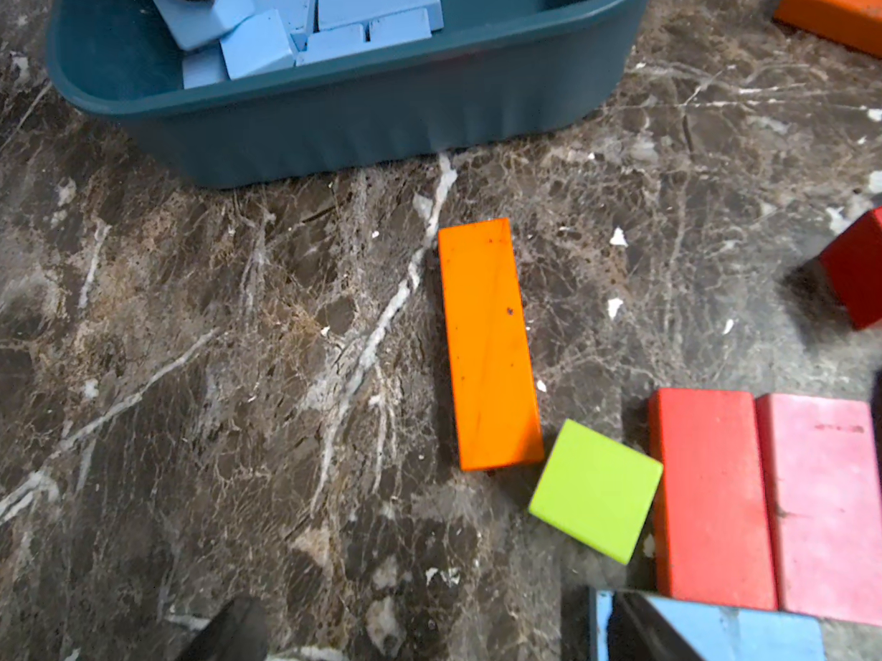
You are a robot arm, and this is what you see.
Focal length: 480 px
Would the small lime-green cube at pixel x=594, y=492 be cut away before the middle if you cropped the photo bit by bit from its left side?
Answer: No
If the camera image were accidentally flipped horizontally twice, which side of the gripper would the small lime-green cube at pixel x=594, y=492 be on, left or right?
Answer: Right
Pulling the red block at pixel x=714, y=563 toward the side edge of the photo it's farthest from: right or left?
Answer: Left
